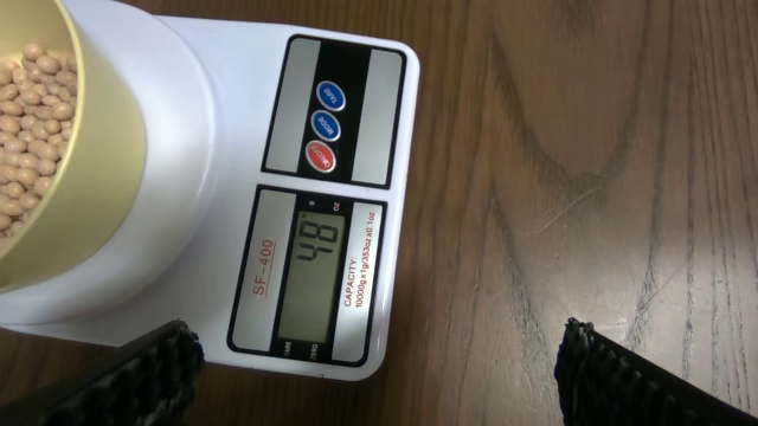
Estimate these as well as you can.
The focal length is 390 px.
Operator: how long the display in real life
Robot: 0.051 metres
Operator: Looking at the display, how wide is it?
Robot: 0.019 metres
